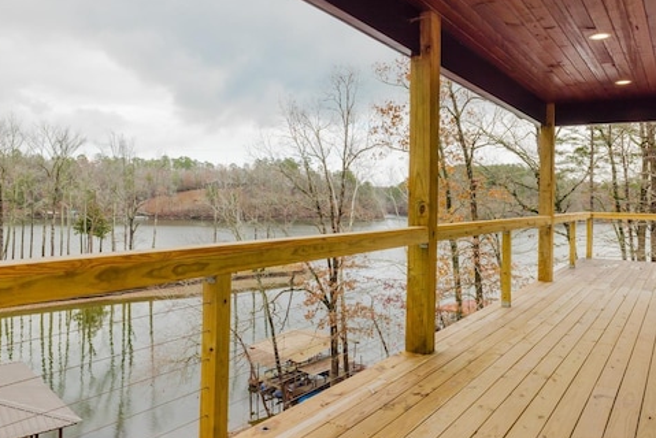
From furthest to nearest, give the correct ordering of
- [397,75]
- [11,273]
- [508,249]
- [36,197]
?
[36,197], [397,75], [508,249], [11,273]

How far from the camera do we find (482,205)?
39.7 ft

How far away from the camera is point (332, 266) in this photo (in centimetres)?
1149

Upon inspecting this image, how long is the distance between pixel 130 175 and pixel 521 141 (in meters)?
12.4

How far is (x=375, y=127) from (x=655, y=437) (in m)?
10.5

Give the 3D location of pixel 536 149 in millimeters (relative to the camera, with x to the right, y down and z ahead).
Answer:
(5444, -1817, 12218)

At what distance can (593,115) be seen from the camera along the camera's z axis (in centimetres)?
594

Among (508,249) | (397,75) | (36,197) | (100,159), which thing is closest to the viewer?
(508,249)

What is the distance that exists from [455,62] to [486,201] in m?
8.94

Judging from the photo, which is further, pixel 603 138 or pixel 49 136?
pixel 49 136

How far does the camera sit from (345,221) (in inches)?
493

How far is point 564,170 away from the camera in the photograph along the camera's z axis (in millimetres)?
13101

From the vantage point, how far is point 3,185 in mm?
12440

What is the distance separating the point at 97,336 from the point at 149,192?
6.12m

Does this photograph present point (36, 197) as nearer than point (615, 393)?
No

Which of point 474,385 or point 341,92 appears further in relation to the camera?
point 341,92

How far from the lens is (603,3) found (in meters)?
2.95

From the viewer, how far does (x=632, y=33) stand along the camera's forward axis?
11.4 feet

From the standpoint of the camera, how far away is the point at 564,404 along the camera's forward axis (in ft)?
8.23

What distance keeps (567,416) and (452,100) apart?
10.3m

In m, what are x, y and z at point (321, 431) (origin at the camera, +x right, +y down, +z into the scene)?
(-0.03, 0.95, 2.16)

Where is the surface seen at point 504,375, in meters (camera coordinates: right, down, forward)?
(1.08, 0.96, 2.93)

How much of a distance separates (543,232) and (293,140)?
7712mm
